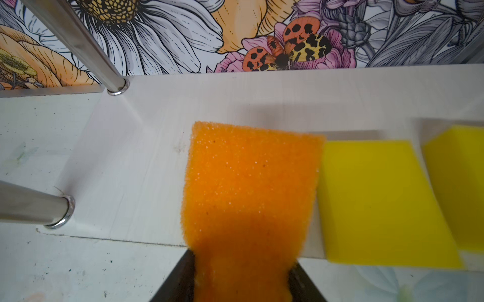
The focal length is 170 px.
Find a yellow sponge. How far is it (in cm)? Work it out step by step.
Position in the image: (384, 223)
Edges: (389, 265), (391, 141)
Size in pixels = √((391 - 389)² + (265 - 141)²) = 124 px
Physical size ≈ 8.9 cm
Distance from the camera = focal length × physical size / size in pixels = 170 × 8.9 / 124 = 12.2 cm
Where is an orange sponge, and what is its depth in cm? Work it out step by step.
Position in the image: (251, 177)
Edges: (182, 209), (308, 225)
Size in pixels = √((308 - 182)² + (225 - 209)²) = 127 px
Physical size ≈ 6.4 cm
Distance from the camera = focal length × physical size / size in pixels = 170 × 6.4 / 127 = 8.6 cm
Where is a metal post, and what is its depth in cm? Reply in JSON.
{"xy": [44, 204], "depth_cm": 15.0}
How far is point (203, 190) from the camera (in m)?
0.086
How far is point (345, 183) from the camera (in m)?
0.133
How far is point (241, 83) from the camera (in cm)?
22.0
